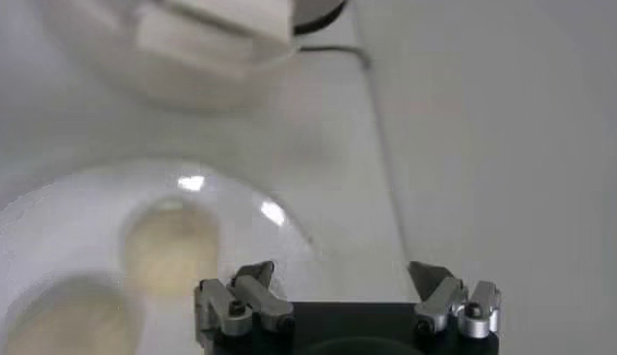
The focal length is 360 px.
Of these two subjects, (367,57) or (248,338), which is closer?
(248,338)

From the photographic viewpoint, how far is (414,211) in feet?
1.520

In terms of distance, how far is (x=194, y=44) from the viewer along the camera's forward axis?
34.4 centimetres

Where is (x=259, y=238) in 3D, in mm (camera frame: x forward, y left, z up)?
(359, 49, -61)

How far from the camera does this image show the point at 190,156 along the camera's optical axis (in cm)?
35.0

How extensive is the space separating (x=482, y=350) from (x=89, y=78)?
37.5 cm

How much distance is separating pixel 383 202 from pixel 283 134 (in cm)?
15.1

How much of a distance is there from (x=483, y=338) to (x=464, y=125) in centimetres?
37.0

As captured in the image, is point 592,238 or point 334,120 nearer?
point 592,238

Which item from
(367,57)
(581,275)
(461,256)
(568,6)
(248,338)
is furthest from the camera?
(367,57)

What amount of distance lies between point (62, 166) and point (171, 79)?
130 mm

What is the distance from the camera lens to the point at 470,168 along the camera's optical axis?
44.2 centimetres

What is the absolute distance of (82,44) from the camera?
346mm

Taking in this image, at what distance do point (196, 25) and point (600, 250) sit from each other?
0.408m

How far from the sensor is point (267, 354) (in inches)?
5.03

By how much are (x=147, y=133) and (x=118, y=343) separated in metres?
0.183

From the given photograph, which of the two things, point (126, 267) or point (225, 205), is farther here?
point (225, 205)

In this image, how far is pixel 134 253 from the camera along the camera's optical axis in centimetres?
31.0

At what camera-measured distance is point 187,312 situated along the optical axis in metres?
0.315

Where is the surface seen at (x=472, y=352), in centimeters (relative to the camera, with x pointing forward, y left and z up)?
(12.9, -6.2, -6.6)

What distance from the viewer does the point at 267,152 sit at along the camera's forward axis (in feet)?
1.285

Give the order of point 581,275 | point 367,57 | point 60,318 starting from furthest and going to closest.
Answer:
1. point 367,57
2. point 581,275
3. point 60,318

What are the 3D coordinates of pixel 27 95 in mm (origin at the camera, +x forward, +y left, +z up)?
(316, 239, 70)
